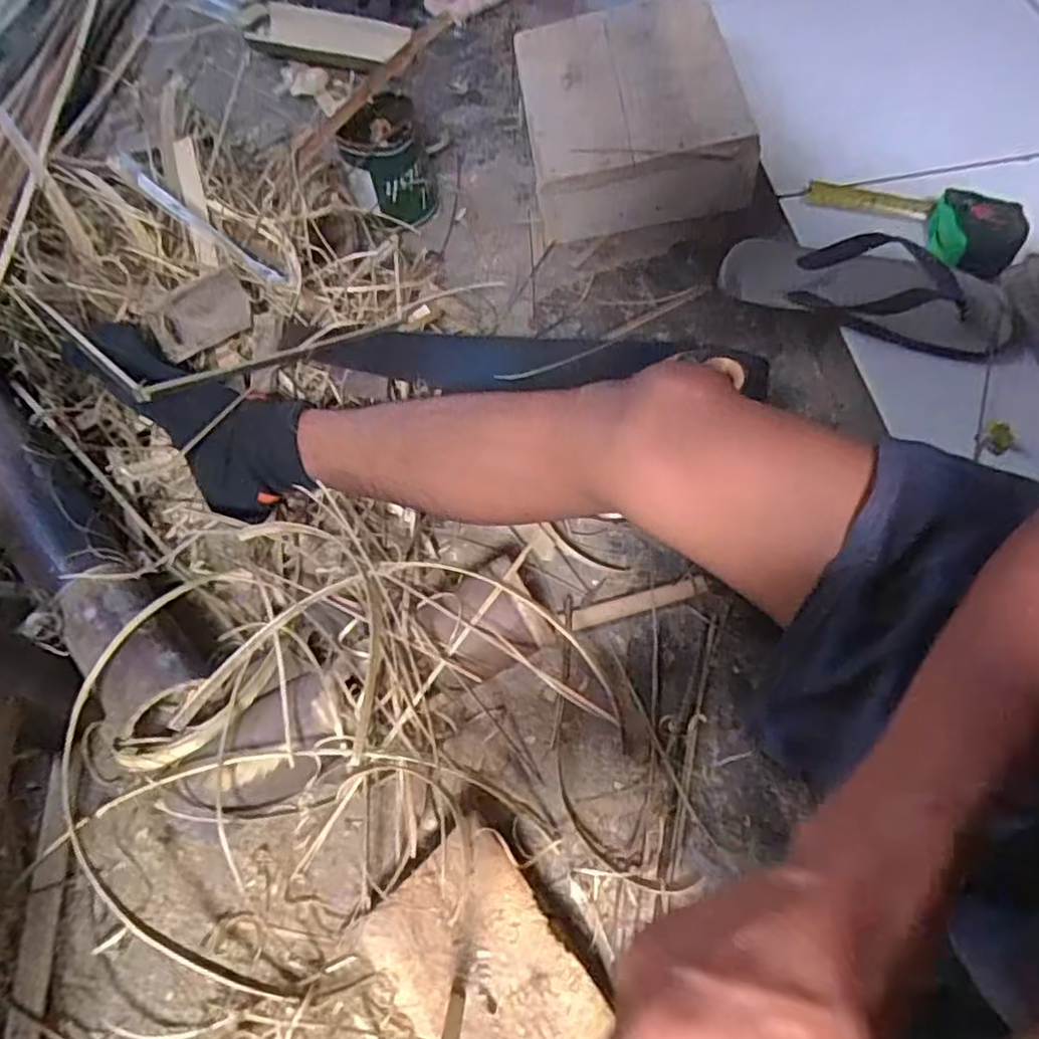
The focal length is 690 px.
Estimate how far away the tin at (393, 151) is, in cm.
80.5
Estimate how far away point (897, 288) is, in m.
0.632
